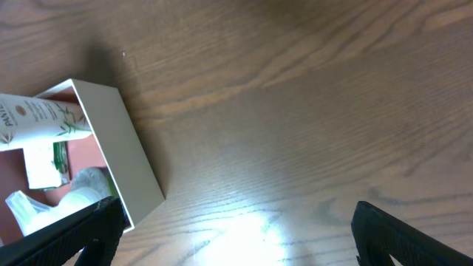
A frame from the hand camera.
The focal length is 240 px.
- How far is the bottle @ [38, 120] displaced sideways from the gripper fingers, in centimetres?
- 21.1 centimetres to the left
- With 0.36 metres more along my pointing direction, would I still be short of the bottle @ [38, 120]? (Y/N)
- N
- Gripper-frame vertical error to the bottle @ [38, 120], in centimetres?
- 2.4 centimetres down
